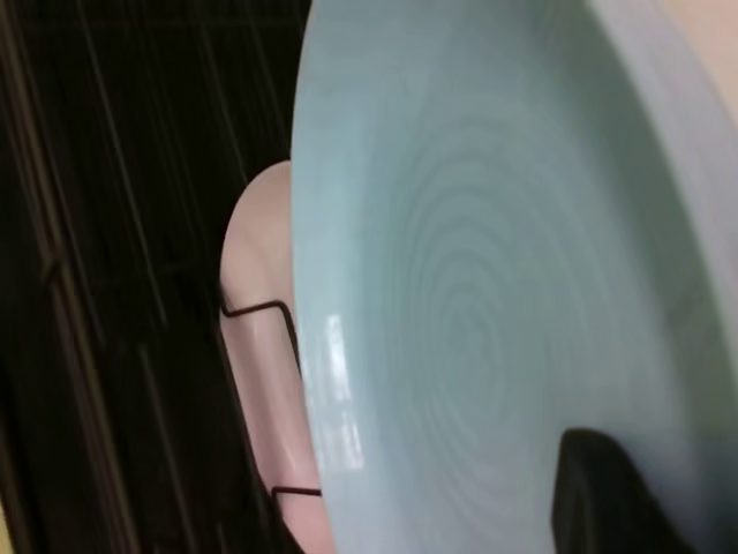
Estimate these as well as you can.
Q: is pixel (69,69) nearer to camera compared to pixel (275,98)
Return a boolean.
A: true
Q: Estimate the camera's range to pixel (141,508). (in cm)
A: around 33 centimeters
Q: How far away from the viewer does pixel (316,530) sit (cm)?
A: around 33 centimeters
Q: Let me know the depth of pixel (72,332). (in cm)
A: around 33 centimeters
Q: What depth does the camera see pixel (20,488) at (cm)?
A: around 31 centimeters
